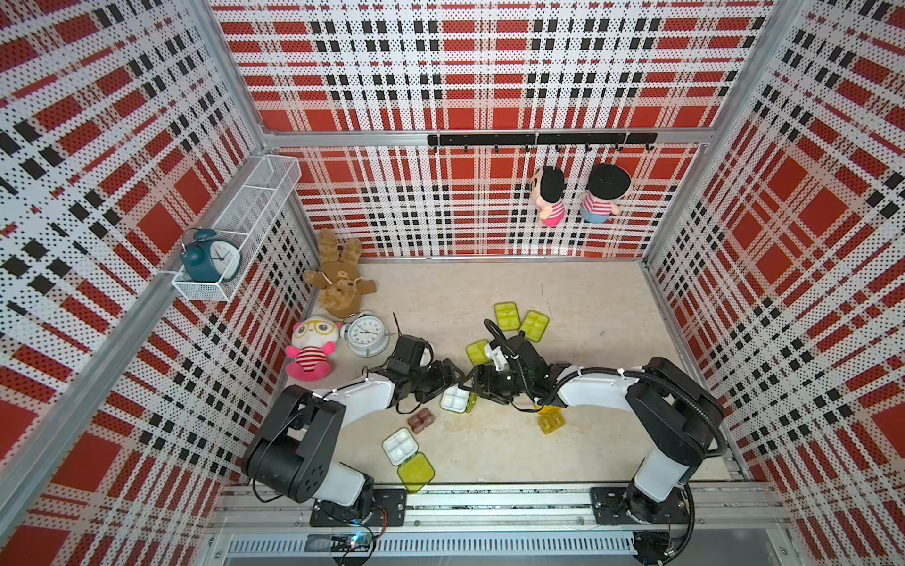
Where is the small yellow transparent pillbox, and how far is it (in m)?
(548, 424), 0.847 m
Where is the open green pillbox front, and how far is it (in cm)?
(415, 473), 80.4 cm
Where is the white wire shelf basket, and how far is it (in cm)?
(242, 224), 78.8 cm
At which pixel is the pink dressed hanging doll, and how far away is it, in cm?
(547, 189), 96.3 cm
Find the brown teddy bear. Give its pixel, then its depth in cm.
(339, 280), 105.1 cm
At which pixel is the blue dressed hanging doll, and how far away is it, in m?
(607, 183), 0.939 m
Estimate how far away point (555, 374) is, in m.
0.678
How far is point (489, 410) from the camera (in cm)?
87.3
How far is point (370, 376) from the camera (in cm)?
64.3
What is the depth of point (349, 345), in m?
0.996
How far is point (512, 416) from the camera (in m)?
0.883
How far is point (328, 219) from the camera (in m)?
1.144
